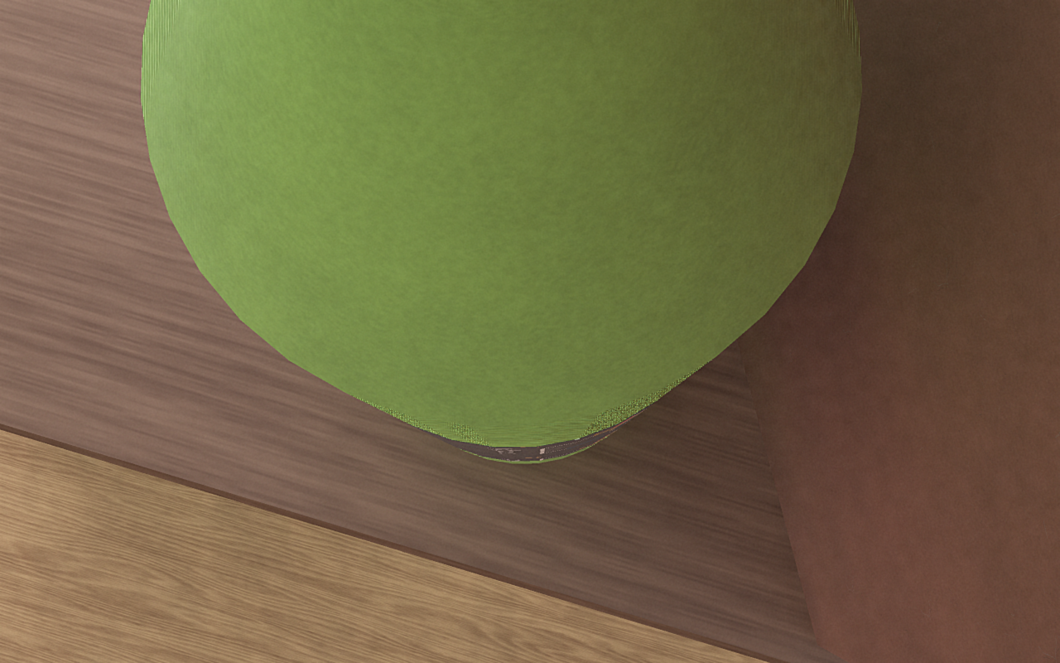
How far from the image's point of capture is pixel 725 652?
40.79 inches

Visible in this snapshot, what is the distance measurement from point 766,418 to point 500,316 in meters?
0.249

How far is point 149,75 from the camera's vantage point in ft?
0.467

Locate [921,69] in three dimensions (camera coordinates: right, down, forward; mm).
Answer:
(59, -40, 182)

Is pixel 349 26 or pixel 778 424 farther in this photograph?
pixel 778 424

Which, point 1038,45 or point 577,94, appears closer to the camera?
point 577,94

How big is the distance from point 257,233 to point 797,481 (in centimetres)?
24.1

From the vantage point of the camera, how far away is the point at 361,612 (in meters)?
1.043

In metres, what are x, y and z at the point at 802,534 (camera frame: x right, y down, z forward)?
(0.079, 0.059, 0.349)

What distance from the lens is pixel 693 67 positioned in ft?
0.350

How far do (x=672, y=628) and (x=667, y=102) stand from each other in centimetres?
28.3

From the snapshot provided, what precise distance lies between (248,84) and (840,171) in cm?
7.0

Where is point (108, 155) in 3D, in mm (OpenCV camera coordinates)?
(-135, -56, 386)

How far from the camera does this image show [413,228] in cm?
11.4

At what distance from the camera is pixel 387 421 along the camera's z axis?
374 millimetres

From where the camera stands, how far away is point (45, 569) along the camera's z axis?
104.9 centimetres

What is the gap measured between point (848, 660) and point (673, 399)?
9.3 cm

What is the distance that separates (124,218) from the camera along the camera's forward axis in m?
0.383

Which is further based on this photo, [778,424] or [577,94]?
[778,424]

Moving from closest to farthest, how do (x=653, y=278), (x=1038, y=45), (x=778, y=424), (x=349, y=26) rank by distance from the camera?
(x=349, y=26) < (x=653, y=278) < (x=1038, y=45) < (x=778, y=424)

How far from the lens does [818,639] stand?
1.183 feet

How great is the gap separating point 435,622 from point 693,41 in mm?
981

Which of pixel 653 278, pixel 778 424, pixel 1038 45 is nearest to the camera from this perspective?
pixel 653 278
